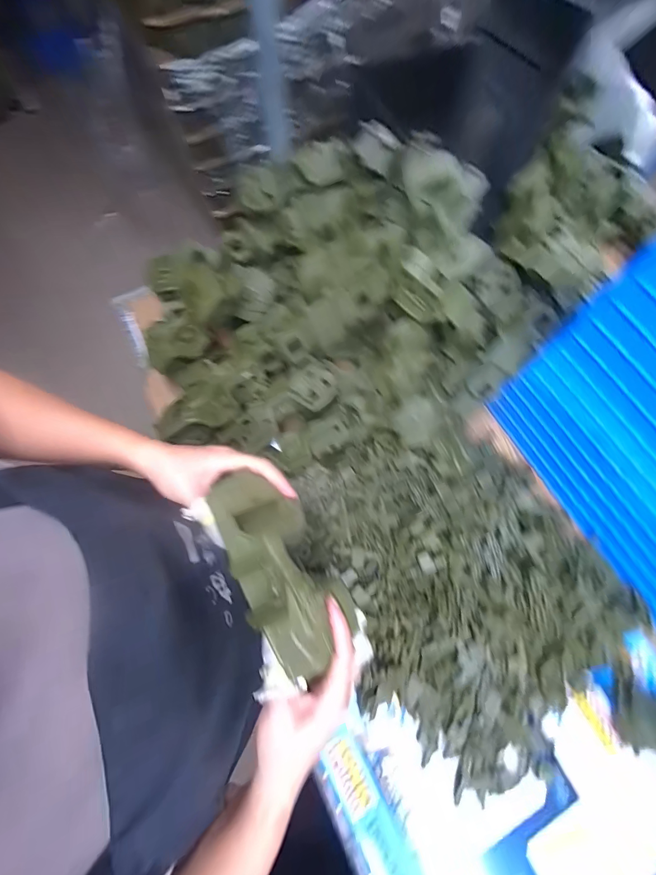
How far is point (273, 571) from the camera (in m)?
0.280
